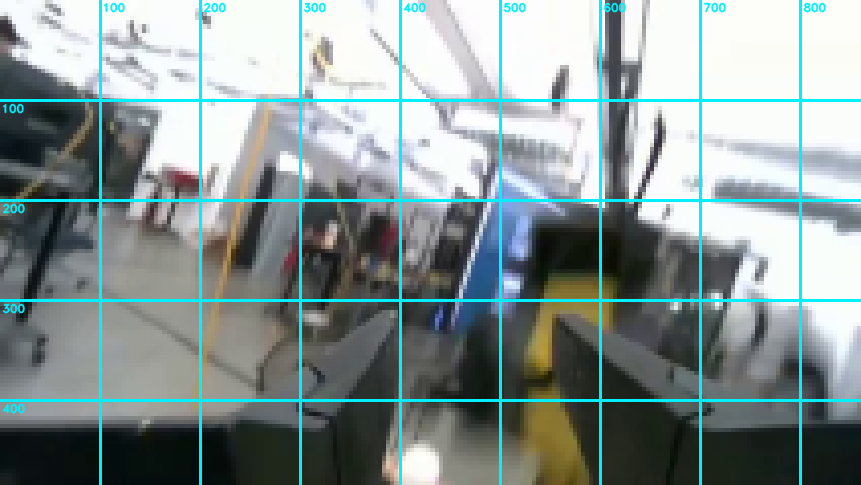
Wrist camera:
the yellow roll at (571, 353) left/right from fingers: 2.0 centimetres right
